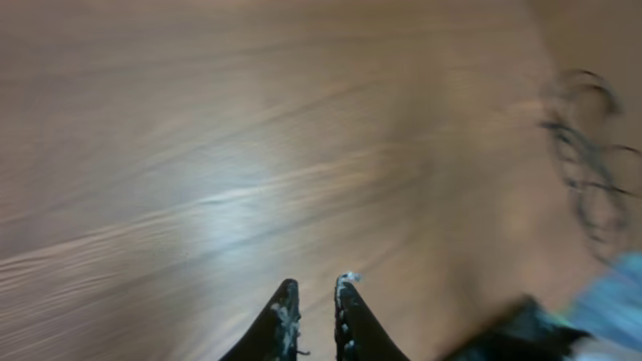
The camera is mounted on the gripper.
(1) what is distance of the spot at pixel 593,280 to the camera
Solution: The spot at pixel 593,280 sits about 71.8 cm away.
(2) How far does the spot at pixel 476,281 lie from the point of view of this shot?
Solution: About 59.6 cm.
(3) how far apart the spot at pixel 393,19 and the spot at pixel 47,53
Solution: 58.0 cm
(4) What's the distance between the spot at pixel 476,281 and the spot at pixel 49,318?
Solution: It's about 63.5 cm.
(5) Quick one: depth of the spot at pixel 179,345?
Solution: I'd say 40.1 cm.
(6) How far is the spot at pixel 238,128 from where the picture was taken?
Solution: About 48.9 cm.
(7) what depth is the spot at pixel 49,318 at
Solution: Depth: 36.1 cm.
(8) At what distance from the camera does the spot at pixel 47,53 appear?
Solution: Its depth is about 41.7 cm.
